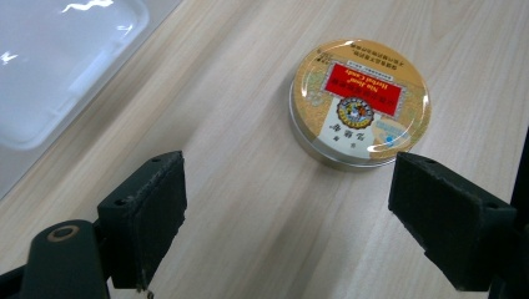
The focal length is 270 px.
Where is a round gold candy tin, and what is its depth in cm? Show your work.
Pixel: (361, 111)
Edges: (290, 103), (428, 103)
Size in pixels = 428 - 290 = 138 px
True size ≈ 7.0 cm
Depth = focal length · true size / size in pixels = 270 · 7.0 / 138 = 13.7 cm
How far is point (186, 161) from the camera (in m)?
0.145
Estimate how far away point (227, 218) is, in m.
0.137
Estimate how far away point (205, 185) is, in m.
0.141
